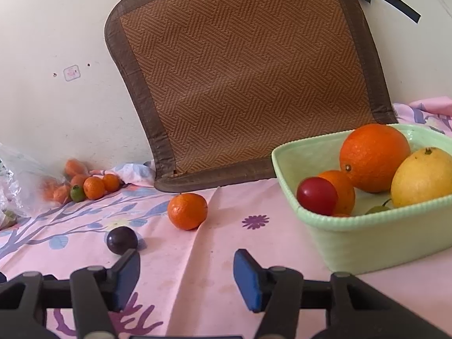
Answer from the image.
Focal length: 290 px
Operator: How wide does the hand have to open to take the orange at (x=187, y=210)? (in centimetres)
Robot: Approximately 3.9 centimetres.
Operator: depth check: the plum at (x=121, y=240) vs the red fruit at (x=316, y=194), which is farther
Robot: The plum lies farther out.
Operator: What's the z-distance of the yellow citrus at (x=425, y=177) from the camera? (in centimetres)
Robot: Somewhere near 14.6 centimetres.
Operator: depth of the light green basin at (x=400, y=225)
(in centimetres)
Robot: That's 12.9 centimetres.
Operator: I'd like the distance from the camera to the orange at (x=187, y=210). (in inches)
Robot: I'd estimate 10.7 inches.
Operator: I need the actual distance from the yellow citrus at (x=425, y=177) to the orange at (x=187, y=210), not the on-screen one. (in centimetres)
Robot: About 20.3 centimetres, straight-line.
